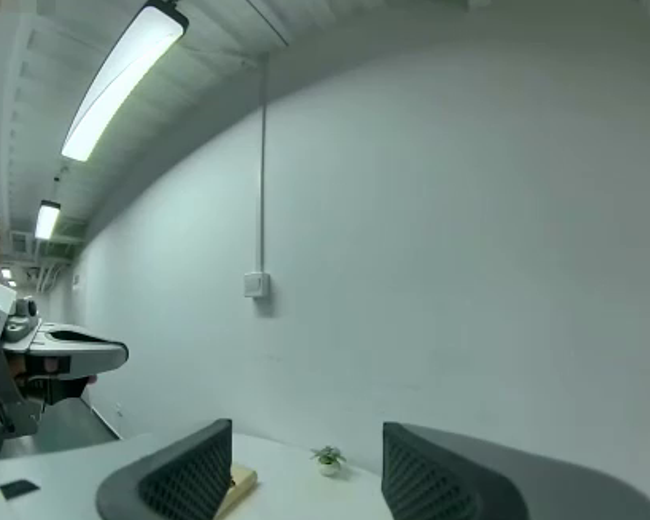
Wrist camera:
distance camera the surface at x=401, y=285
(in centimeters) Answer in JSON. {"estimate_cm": 67.0}
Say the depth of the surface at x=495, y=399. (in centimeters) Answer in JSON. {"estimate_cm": 49.2}
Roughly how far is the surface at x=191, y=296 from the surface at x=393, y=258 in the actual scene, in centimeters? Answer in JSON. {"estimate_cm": 95.6}
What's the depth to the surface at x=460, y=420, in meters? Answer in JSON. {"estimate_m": 0.514}
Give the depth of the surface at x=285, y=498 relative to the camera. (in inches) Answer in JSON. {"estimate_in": 16.5}
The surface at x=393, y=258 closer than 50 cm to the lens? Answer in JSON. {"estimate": false}
